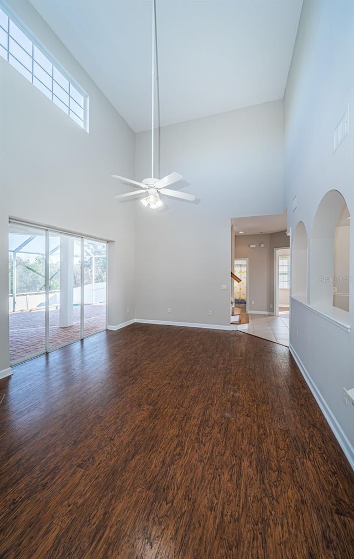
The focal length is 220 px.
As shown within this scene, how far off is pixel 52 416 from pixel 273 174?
6.57 metres

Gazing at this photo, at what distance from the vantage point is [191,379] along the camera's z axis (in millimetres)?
3223

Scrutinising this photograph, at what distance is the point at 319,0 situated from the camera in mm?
2725

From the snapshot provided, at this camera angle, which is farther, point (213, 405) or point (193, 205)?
point (193, 205)

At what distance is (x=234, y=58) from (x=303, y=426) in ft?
21.0

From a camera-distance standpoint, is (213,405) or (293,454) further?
(213,405)

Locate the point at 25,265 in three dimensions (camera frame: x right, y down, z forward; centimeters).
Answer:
(-262, -24, 383)

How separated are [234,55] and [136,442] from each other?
21.8 feet

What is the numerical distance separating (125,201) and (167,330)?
152 inches

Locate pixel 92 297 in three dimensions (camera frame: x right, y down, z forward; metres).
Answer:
(-2.16, 0.47, 5.65)

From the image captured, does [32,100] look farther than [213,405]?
Yes

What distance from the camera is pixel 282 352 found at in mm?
4395

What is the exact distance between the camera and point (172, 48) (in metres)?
4.33

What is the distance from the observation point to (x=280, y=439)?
2.03 meters

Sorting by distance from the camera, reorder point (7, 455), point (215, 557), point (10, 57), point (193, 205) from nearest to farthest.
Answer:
point (215, 557) → point (7, 455) → point (10, 57) → point (193, 205)

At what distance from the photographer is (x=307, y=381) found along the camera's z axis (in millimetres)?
3100

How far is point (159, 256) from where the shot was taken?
6.72 metres

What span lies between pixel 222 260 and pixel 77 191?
152 inches

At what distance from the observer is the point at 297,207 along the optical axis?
3938mm

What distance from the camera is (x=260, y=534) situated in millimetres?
1254

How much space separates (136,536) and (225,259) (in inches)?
214

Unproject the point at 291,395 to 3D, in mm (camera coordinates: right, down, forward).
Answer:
(1457, 1467, 2803)

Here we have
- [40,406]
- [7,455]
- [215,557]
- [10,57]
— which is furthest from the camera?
[10,57]
